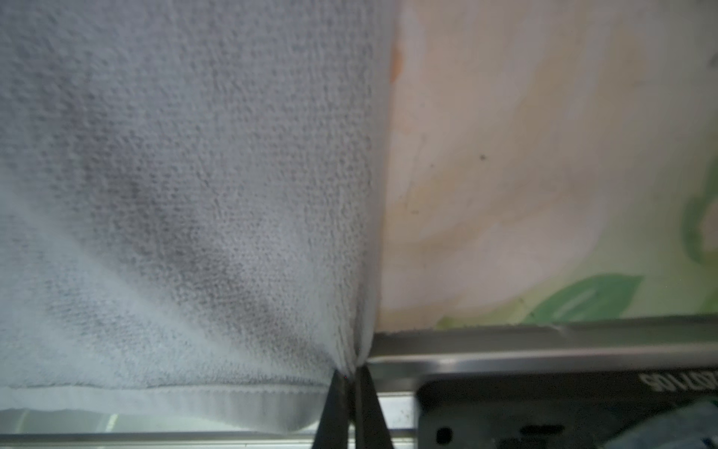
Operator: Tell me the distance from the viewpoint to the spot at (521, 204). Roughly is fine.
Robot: Maybe 68 mm.
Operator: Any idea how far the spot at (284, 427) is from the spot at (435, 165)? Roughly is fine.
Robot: 112 mm or so.
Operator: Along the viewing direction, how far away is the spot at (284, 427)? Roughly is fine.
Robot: 105 mm.
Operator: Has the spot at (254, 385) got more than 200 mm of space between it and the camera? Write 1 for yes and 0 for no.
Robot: 0
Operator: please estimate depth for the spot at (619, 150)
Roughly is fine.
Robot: Approximately 62 mm.
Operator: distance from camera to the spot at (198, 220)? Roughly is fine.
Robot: It's roughly 70 mm from the lens.
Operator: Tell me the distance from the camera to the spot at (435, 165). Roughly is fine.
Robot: Maybe 65 mm.
